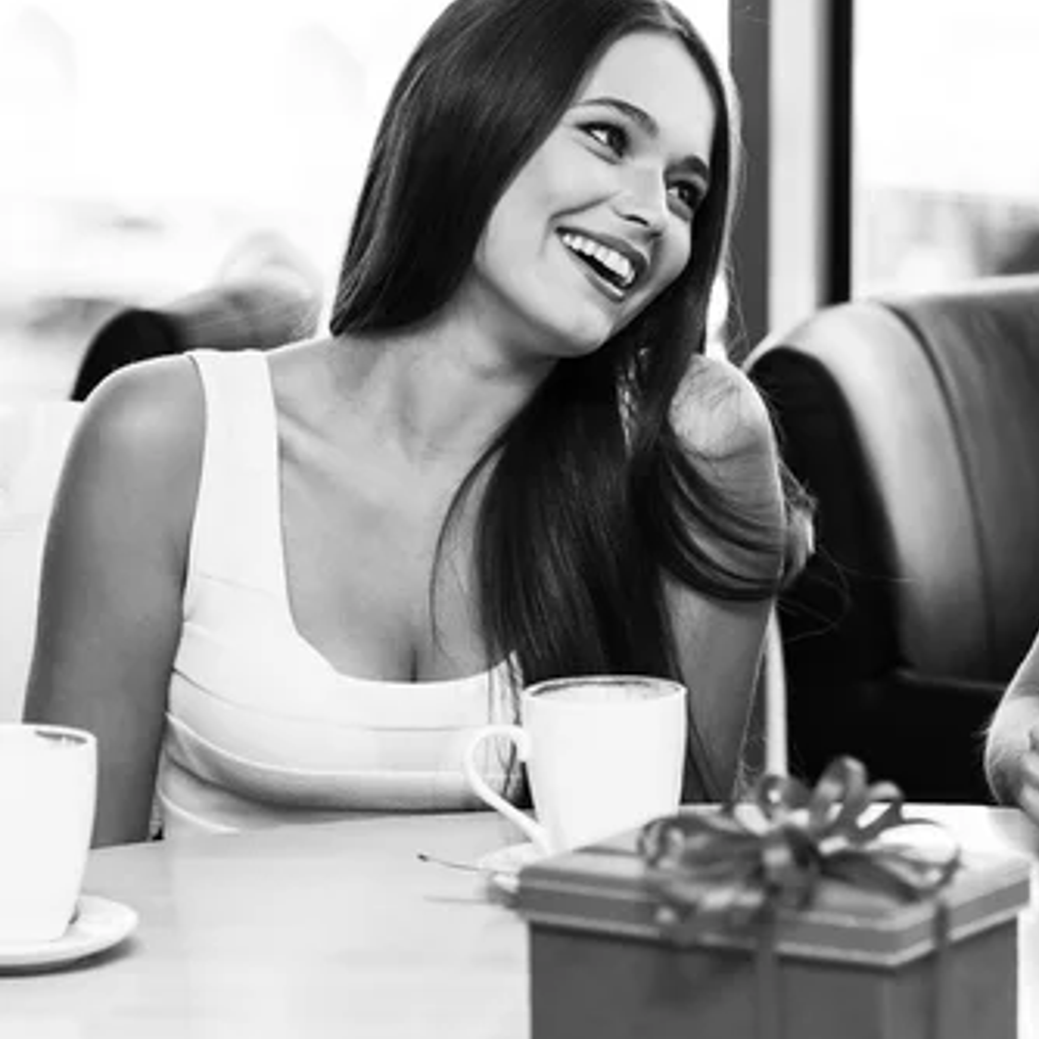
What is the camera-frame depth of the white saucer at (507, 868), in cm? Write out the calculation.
Opposite edges: (530, 841), (490, 888)
True size across the line of sight ≈ 3.3 cm
Apparent size = √((530 - 490)² + (888 - 841)²) = 62 px
Focal length ≈ 4560 px
Depth = focal length × true size / apparent size = 4560 × 3.3 / 62 = 242.7 cm
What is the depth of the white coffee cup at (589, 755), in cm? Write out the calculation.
Opposite edges: (464, 764), (685, 764)
True size across the line of sight ≈ 11.4 cm
Apparent size = 685 - 464 = 221 px
Depth = focal length × true size / apparent size = 4560 × 11.4 / 221 = 235.2 cm
